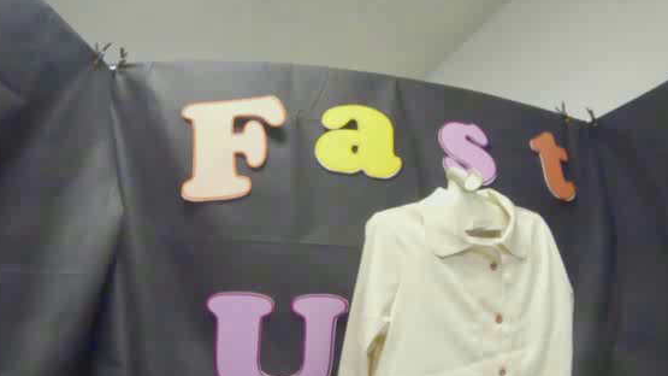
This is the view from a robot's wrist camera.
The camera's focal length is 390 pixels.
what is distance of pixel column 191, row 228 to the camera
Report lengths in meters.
~0.857 meters
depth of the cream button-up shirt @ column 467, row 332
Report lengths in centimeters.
~54.9 centimeters
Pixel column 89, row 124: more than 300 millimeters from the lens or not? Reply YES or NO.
YES
